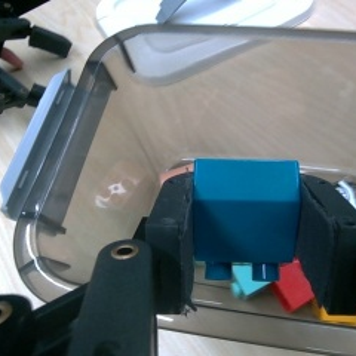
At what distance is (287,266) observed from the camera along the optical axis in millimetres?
210

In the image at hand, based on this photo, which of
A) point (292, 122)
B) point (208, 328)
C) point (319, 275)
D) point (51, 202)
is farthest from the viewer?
point (292, 122)

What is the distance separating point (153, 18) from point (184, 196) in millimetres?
359

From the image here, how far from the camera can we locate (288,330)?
11.2 centimetres

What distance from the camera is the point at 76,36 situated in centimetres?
40.8

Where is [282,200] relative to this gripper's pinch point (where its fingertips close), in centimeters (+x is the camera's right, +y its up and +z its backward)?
(0.9, 0.0, 1.9)

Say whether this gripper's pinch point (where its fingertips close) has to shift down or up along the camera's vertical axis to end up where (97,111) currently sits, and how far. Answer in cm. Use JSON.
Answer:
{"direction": "up", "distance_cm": 4.5}

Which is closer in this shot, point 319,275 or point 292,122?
point 319,275

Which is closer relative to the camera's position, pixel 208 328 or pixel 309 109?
pixel 208 328

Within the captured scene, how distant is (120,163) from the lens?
22.7 centimetres

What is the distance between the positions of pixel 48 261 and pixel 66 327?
8.4 centimetres

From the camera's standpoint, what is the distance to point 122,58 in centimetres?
20.4

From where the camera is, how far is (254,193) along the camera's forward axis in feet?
0.308

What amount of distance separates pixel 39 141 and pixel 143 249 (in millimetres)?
124

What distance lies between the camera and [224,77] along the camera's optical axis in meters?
0.218

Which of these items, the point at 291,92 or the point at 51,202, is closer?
the point at 51,202

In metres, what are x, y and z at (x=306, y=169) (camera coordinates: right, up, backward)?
(0.115, 0.007, -0.278)

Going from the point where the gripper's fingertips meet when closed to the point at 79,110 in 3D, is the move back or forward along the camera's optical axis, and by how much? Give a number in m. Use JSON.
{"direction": "forward", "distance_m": 0.072}

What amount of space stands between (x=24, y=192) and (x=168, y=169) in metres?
0.153

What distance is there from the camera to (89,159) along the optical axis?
191 millimetres

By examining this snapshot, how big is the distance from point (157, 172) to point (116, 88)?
0.098 metres

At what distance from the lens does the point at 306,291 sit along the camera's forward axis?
200 mm

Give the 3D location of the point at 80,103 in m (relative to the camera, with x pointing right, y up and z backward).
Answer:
(-0.053, 0.041, -0.185)

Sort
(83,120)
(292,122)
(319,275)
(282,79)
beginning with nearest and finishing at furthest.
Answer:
(319,275)
(83,120)
(282,79)
(292,122)

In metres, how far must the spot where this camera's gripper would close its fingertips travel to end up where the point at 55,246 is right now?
0.095

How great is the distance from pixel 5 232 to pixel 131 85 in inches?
7.04

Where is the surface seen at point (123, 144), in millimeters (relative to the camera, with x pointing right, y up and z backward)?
(-37, 23, -228)
